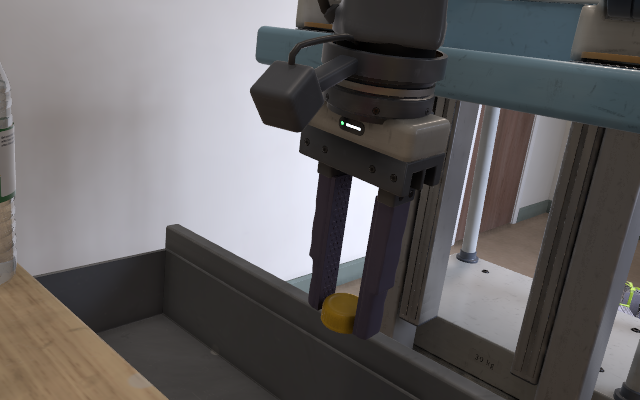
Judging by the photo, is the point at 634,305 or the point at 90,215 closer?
the point at 90,215

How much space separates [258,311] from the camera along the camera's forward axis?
56.3 cm

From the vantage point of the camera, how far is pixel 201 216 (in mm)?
1904

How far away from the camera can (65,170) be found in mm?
1520

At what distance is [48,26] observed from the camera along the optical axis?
4.556 ft

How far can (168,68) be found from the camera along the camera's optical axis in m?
1.660

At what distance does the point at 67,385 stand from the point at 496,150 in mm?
3386

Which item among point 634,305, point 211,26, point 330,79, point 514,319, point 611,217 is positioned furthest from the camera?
point 634,305

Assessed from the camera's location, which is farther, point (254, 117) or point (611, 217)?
point (254, 117)

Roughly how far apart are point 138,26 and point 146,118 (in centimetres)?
25.9

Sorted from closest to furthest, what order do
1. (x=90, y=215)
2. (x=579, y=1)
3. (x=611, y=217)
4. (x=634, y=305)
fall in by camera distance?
(x=579, y=1), (x=611, y=217), (x=90, y=215), (x=634, y=305)

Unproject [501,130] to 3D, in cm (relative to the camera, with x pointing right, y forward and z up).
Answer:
(109.9, 341.1, 42.1)

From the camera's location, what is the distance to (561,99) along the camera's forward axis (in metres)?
0.493

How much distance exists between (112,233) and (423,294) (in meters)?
1.100

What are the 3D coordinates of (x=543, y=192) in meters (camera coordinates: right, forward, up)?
(1.676, 4.223, 0.056)

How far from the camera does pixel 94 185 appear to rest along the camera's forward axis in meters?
1.593

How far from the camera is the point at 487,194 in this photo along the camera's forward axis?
3.518m

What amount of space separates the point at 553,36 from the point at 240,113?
1358 mm

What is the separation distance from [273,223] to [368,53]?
1.906m

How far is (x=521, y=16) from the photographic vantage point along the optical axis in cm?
68.6

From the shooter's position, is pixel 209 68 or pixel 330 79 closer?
pixel 330 79

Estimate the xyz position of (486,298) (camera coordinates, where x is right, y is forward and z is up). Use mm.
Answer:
(332, 1122, -196)

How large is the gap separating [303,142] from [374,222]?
0.217ft
